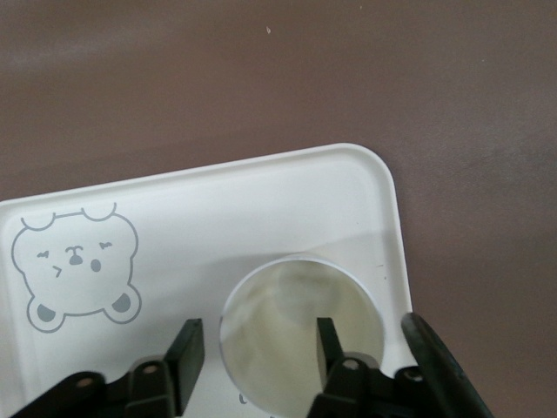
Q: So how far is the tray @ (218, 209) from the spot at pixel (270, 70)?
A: 0.105 m
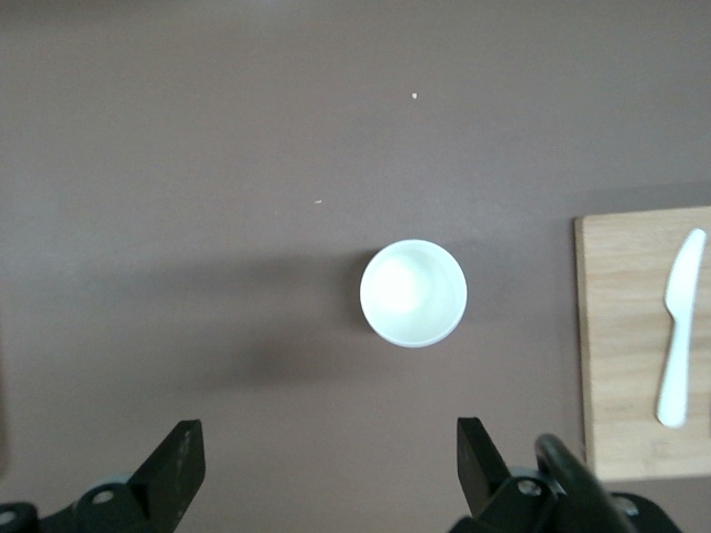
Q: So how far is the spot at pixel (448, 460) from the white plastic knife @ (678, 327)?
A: 0.233 m
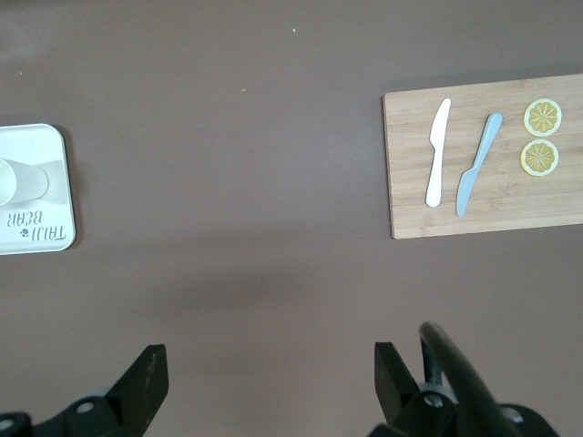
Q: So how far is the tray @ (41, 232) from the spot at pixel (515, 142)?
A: 0.820 m
